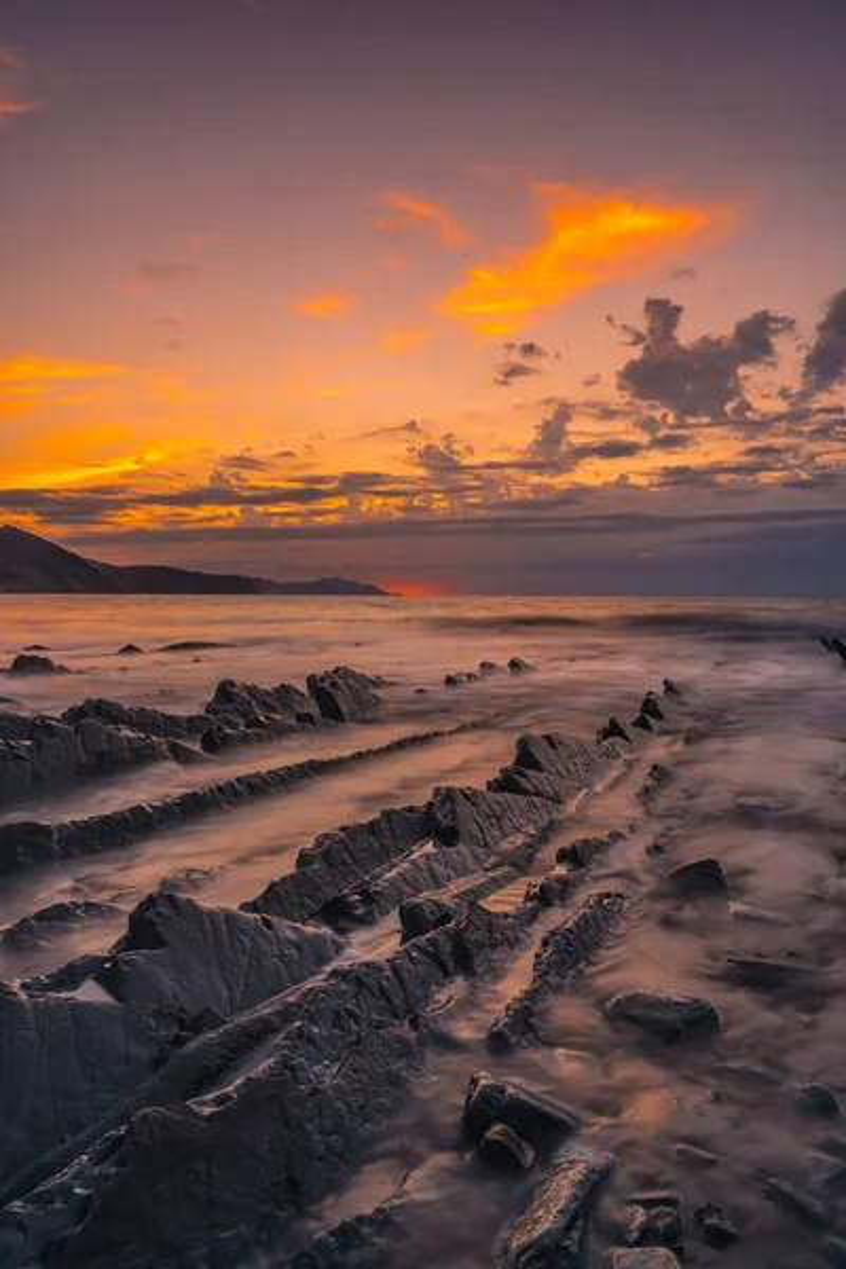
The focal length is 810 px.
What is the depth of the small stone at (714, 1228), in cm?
264.6
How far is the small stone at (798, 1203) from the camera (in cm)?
277.0
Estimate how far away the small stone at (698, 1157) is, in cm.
301.2
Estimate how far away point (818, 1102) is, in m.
3.33
